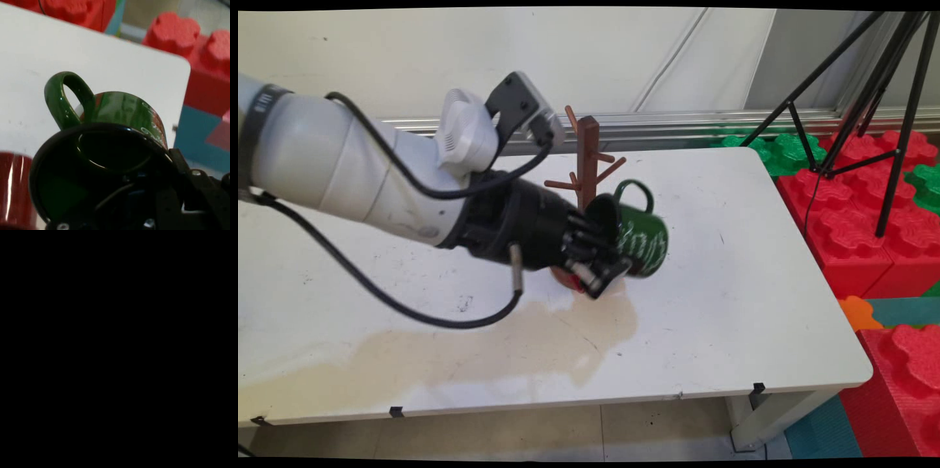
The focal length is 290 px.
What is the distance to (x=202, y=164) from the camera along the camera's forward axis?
1.195m

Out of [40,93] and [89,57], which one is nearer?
[40,93]

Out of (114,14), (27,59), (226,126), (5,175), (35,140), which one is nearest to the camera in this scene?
(5,175)

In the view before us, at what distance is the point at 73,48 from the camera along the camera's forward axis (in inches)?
24.83

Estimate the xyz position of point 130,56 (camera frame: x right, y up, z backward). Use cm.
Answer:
(3.3, 12.8, -63.6)

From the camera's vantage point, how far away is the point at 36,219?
350 mm

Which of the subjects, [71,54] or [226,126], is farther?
[226,126]

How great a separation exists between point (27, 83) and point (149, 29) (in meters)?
0.405

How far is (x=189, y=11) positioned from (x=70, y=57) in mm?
814

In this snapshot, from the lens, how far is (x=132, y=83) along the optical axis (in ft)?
1.944

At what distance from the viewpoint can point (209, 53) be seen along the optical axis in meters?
0.758

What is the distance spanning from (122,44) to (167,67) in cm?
11.5

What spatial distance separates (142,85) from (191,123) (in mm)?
447

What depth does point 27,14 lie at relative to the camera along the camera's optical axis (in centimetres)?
67.6

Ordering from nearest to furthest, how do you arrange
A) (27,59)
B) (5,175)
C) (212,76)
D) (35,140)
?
(5,175), (35,140), (27,59), (212,76)

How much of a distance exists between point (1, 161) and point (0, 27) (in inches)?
15.41

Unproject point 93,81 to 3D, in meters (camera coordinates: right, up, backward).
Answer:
(-0.043, 0.068, -0.585)

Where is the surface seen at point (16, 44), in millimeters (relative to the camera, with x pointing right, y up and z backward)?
(-208, 149, -618)

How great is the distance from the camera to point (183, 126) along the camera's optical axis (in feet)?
3.333

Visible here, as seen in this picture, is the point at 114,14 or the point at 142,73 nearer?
the point at 142,73

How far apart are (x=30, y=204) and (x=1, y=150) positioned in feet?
0.537

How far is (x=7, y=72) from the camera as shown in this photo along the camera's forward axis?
575mm

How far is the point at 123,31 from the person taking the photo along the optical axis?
140.8 centimetres
